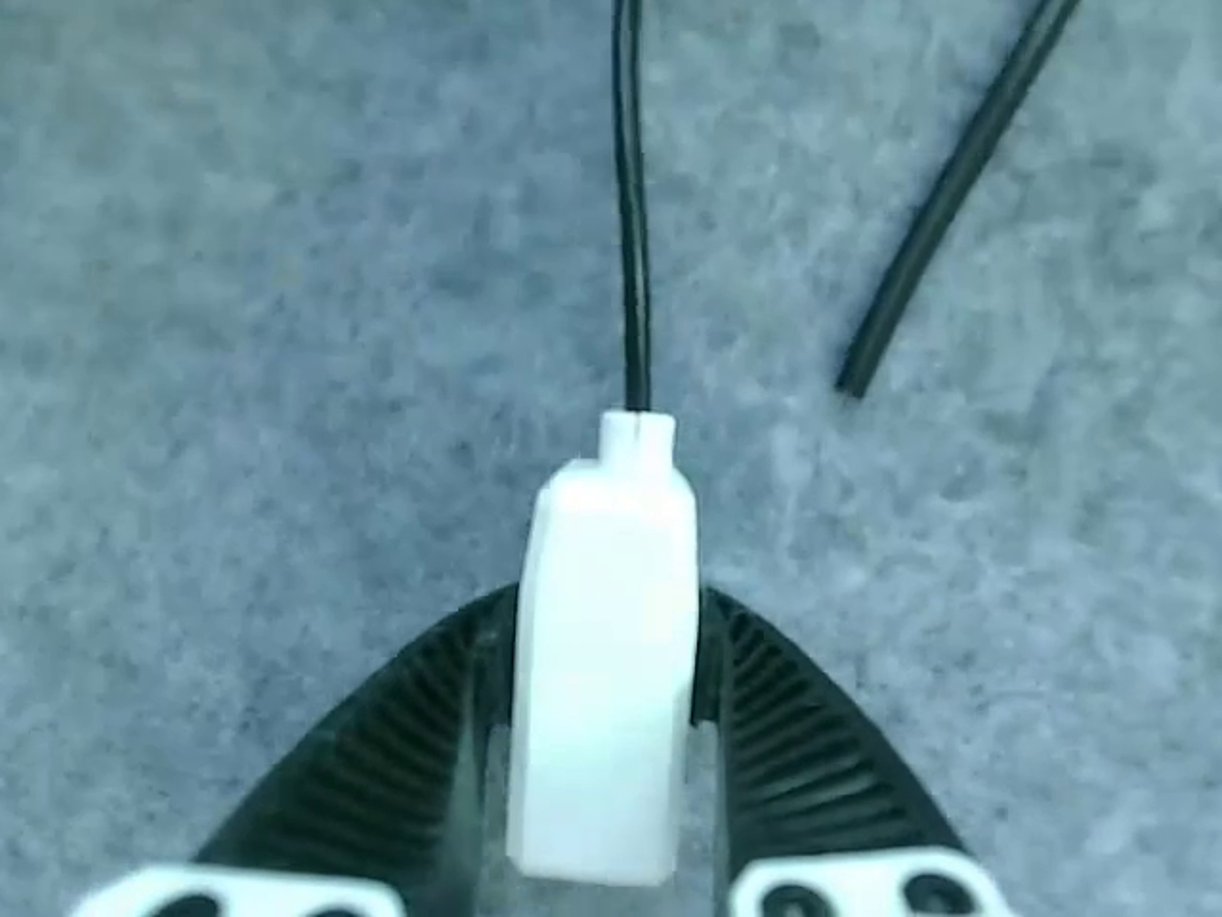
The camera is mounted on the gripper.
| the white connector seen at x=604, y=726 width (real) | 2.3 cm |
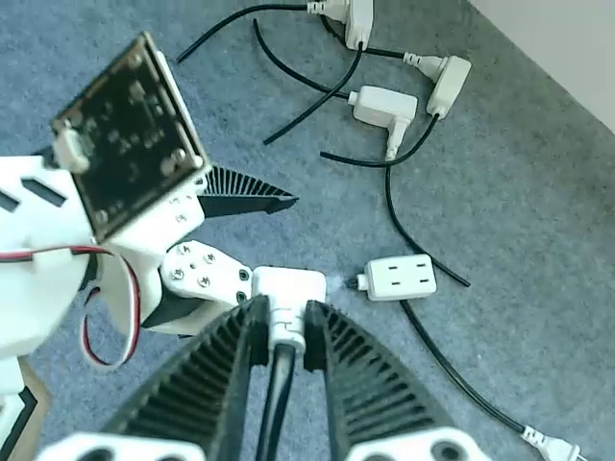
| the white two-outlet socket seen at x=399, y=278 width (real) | 3.2 cm |
